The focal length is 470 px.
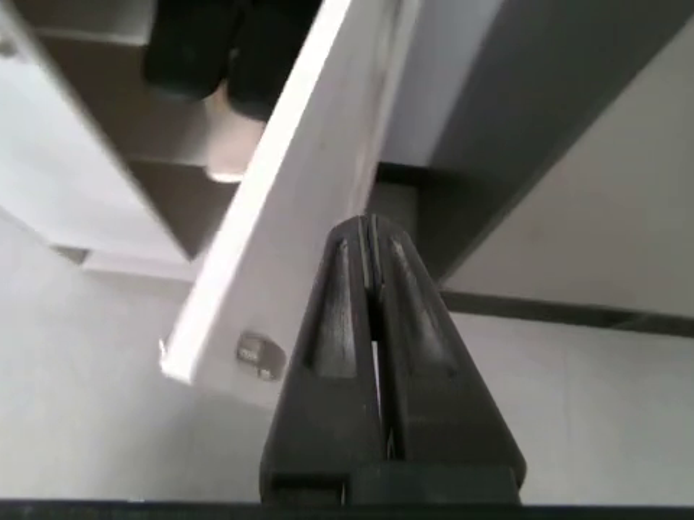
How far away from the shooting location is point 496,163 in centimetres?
59.8

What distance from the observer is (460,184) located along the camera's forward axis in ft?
2.447

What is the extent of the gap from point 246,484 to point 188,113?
63.4 centimetres

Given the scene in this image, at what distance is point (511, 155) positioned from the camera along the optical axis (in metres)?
0.553

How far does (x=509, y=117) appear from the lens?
570mm

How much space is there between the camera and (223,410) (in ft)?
2.857

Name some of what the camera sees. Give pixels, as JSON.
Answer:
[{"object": "open door", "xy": [292, 188]}]

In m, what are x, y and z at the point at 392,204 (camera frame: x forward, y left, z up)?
(1.058, -0.100, 0.124)

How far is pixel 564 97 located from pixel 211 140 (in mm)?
448

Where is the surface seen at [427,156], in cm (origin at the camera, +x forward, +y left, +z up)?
(96.6, -16.2, 21.0)

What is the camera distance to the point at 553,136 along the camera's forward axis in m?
0.454

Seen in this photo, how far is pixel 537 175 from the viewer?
1.587 feet

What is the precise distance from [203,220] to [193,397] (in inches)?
13.04

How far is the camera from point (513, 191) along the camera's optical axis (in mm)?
533
